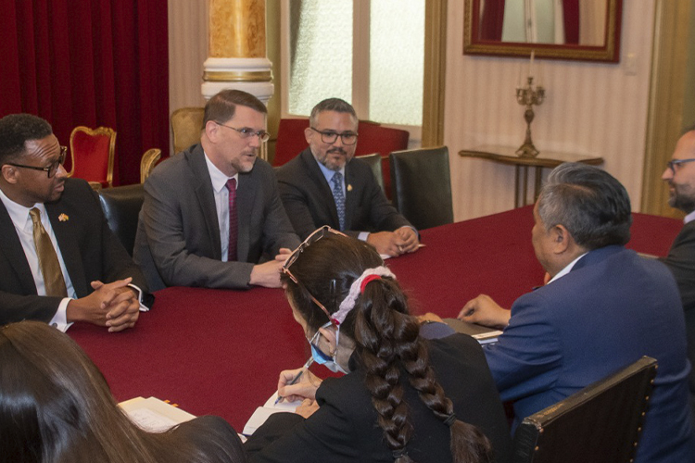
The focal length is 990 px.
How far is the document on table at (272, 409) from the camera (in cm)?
219.3
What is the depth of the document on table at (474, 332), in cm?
271.6
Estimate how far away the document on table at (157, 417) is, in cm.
216.2
